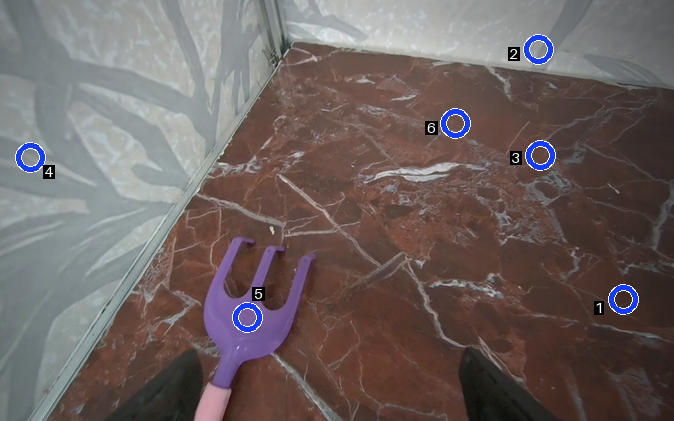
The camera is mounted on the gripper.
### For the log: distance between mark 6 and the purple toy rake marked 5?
28.7 cm

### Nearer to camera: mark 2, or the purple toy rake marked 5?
The purple toy rake marked 5

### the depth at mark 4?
19.5 cm

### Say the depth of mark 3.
27.9 cm

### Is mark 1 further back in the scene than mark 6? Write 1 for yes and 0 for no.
0

